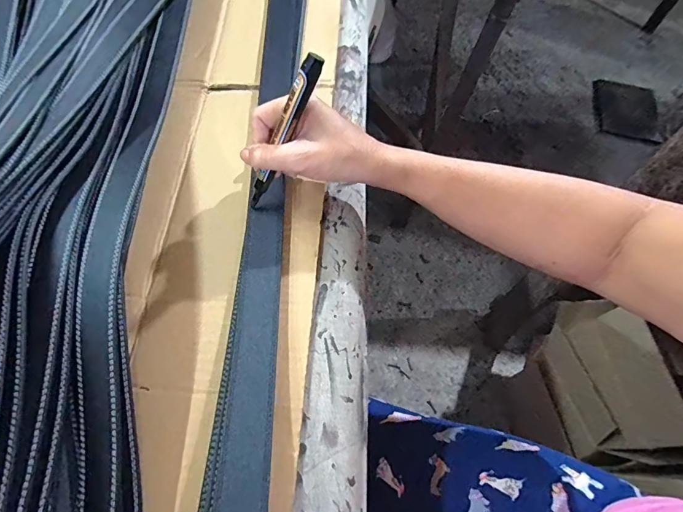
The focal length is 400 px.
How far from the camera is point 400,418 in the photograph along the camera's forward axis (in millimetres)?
444

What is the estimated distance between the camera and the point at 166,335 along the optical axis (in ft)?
1.052

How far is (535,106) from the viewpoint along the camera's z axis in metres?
1.761

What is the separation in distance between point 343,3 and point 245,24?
0.461 ft

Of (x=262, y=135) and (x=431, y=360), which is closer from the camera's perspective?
(x=262, y=135)

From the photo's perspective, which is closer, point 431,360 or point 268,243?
point 268,243

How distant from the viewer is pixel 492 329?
1226mm

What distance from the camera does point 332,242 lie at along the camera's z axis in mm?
364

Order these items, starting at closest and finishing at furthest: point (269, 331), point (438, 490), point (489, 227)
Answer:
point (269, 331) → point (489, 227) → point (438, 490)

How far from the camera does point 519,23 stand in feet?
6.572

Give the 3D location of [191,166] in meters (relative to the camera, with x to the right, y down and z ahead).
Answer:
(-0.160, -0.095, 0.407)

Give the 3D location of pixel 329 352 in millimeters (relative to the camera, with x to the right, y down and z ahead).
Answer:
(-11, 76, 315)

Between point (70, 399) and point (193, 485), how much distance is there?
0.105 m

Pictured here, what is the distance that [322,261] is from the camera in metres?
0.355

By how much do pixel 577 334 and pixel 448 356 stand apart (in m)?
0.425

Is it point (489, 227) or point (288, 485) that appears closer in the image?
point (288, 485)

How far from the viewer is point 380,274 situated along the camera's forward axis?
4.165 feet

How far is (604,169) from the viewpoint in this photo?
164.4 cm

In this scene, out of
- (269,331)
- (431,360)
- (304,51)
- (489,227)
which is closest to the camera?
(269,331)

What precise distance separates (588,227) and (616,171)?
1.607m

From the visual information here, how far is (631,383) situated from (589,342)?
8.6 centimetres

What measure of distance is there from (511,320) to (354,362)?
1.035m

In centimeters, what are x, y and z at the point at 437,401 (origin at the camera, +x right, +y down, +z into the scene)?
(25.1, 38.9, 109.9)
